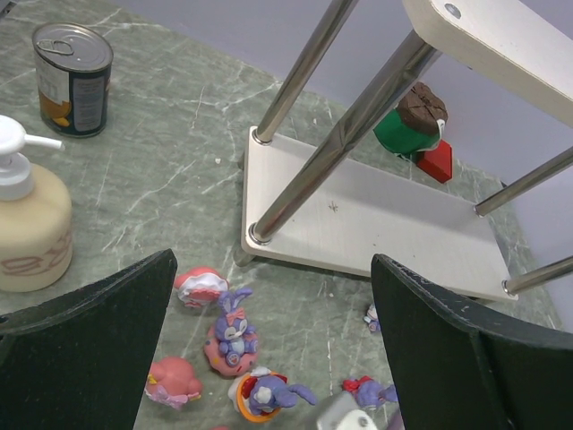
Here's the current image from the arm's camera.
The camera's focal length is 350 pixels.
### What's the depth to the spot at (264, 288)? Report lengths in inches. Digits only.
17.9

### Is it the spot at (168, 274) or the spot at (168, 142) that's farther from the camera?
spot at (168, 142)

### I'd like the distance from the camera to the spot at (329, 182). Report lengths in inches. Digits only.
20.4

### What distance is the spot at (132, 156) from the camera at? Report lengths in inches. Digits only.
18.2

